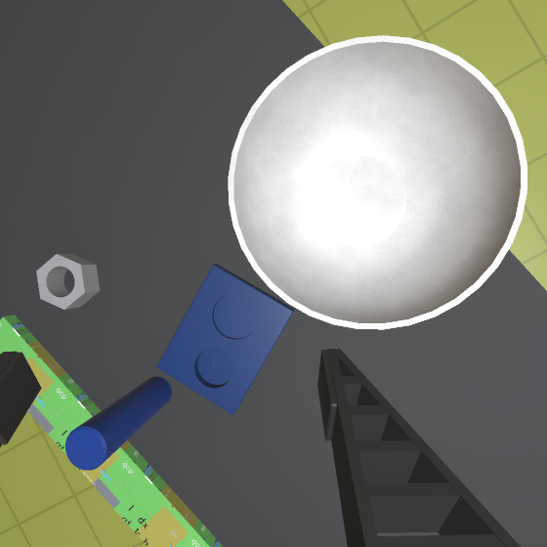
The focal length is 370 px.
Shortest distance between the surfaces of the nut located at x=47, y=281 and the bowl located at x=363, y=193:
0.116 m
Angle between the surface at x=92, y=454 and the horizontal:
0 deg
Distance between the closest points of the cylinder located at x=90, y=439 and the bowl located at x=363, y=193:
0.103 m
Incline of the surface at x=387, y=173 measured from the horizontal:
0 deg
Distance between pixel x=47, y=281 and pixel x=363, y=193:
0.214 m
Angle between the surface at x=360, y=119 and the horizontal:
41 deg
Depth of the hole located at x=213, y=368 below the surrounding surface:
0.007 m
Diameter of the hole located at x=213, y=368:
0.026 m
